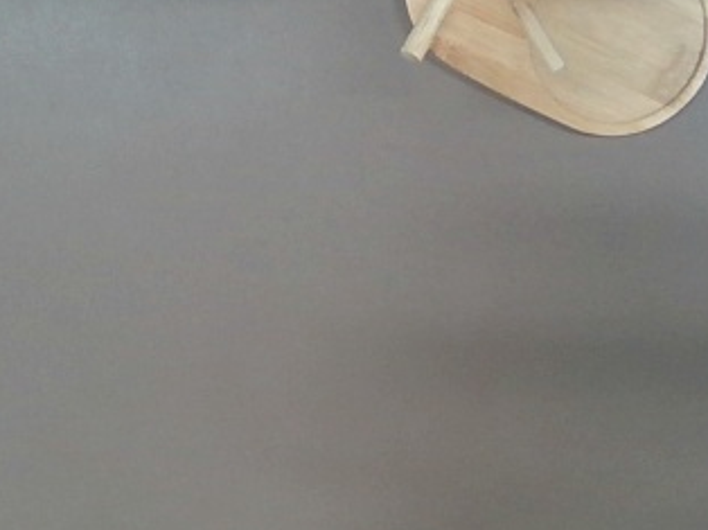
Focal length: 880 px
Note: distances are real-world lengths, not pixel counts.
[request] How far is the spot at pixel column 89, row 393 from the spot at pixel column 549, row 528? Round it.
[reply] Around 0.36 metres, point to point.
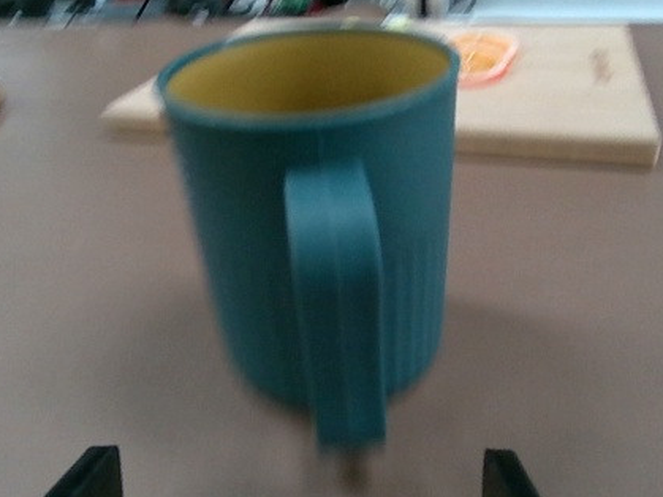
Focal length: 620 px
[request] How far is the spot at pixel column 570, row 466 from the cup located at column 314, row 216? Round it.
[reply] Around 0.10 metres, point to point.
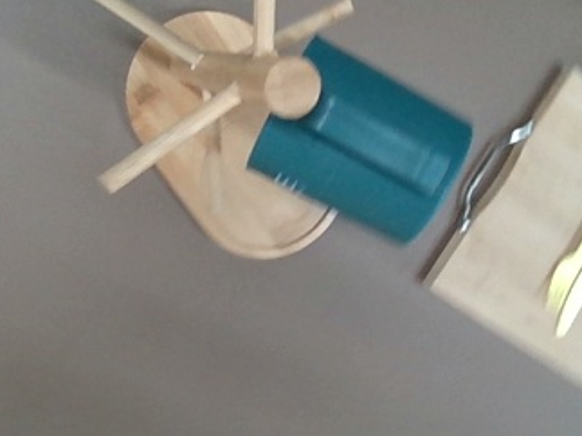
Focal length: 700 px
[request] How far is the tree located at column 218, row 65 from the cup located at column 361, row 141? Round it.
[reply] Around 0.10 metres, point to point.
